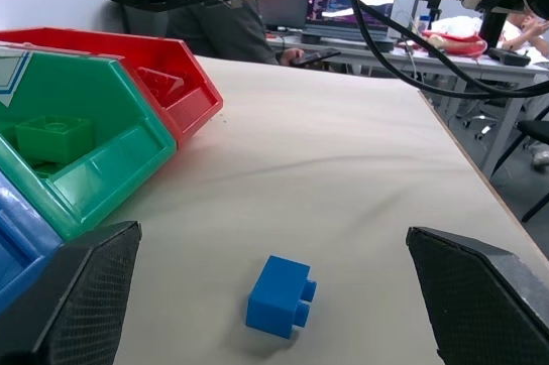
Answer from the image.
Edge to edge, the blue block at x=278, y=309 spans 2.3 centimeters.
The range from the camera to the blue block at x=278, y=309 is 15.3 centimeters.
